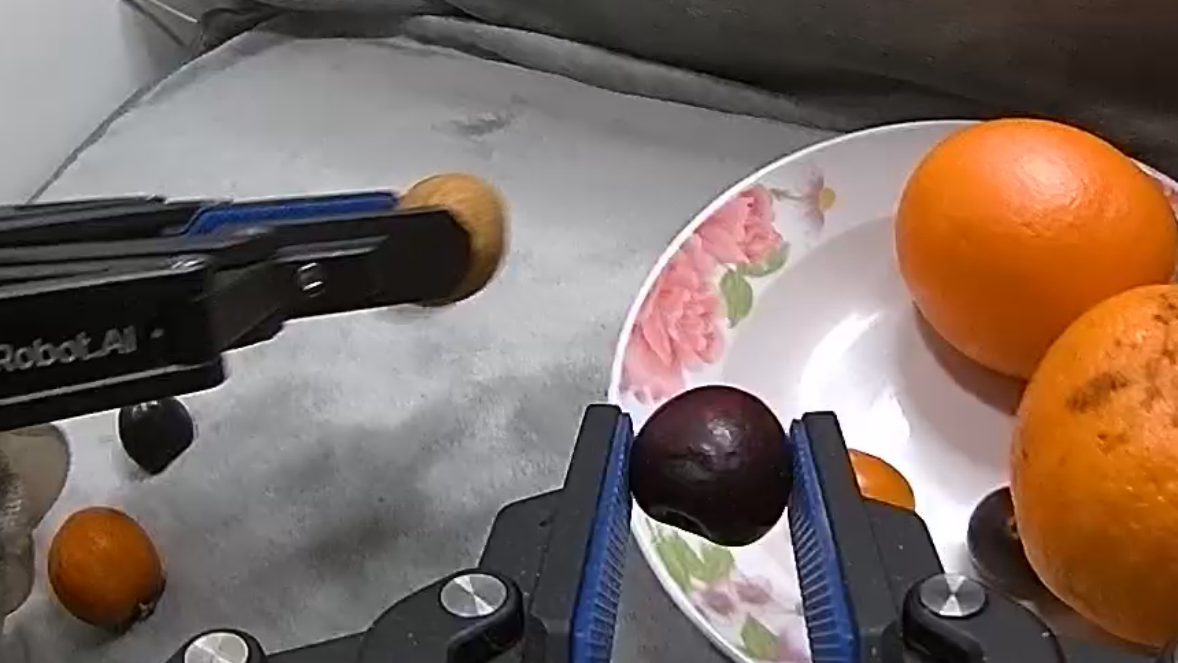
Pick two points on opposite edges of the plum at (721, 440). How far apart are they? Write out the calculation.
Actual size: about 2.1 cm
Opposite edges: (687, 532), (741, 390)
Size in the image = sqrt((741 - 687)^2 + (532 - 390)^2) = 152 px
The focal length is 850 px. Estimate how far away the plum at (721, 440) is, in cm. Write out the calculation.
Distance from the camera = focal length * actual size / size in the image = 850 * 2.1 / 152 = 11.7 cm
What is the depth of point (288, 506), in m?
0.219
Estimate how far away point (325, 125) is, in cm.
35.9
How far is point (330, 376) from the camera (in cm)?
25.5
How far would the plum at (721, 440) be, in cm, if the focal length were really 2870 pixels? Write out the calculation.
Distance from the camera = focal length * actual size / size in the image = 2870 * 2.1 / 152 = 39.7 cm
